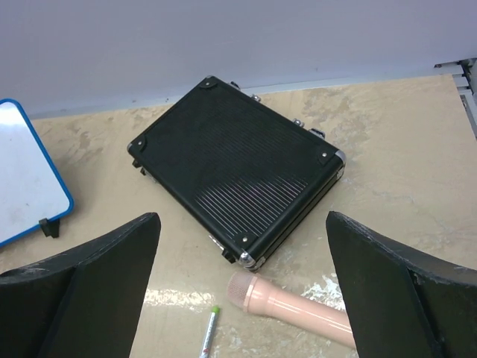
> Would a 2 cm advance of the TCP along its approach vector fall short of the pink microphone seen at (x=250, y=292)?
yes
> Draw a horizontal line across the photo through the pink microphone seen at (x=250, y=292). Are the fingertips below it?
no
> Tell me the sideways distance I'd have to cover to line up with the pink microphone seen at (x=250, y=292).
right 0.9 cm
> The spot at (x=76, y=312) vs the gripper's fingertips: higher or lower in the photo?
lower
